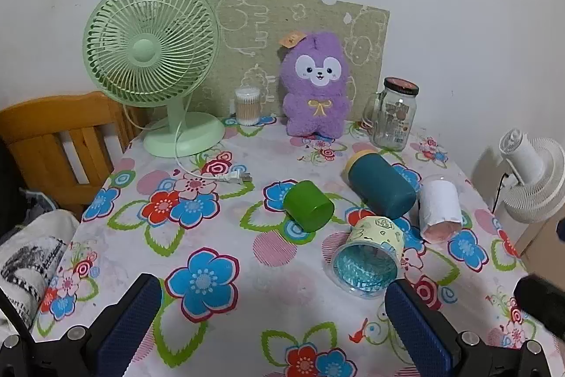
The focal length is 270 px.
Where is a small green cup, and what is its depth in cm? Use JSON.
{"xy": [306, 203], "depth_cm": 32.3}
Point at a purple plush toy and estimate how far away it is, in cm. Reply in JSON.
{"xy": [316, 68], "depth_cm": 46.6}
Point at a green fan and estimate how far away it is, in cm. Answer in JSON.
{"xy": [150, 37], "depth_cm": 29.2}
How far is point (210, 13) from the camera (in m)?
0.311
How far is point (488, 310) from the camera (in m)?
0.239
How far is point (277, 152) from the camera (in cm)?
48.8
